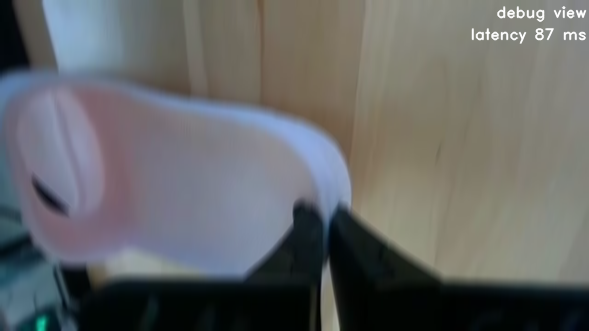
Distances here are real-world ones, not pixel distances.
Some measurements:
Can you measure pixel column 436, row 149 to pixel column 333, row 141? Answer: 0.045 m
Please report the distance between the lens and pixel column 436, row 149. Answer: 0.126 m
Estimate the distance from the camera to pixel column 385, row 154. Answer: 0.136 m
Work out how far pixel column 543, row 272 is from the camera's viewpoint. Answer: 0.126 m
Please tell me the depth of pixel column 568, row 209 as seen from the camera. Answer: 0.115 m
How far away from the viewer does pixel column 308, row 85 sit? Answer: 0.138 m
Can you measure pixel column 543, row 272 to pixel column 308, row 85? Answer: 0.131 m
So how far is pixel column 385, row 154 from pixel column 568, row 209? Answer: 0.072 m
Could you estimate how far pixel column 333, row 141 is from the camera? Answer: 0.143 m
